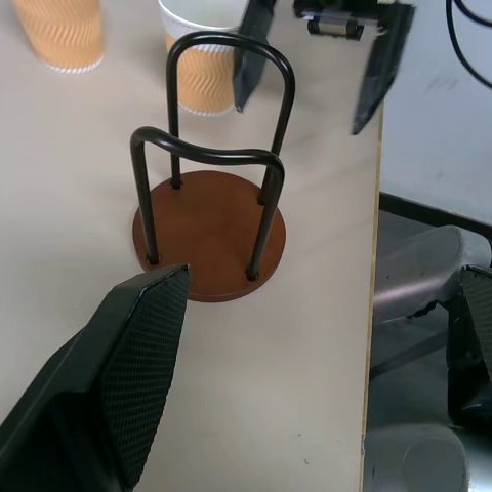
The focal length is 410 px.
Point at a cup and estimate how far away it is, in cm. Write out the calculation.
Position in the image: (62, 28)
Edge pixels: (28, 36), (101, 36)
Size in the image = 101 - 28 = 73 px
Real size ~ 5.6 cm
Depth = focal length * real size / size in the image = 410 * 5.6 / 73 = 31.5 cm
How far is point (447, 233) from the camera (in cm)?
43.8
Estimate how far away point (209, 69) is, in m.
0.307
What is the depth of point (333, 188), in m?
0.330
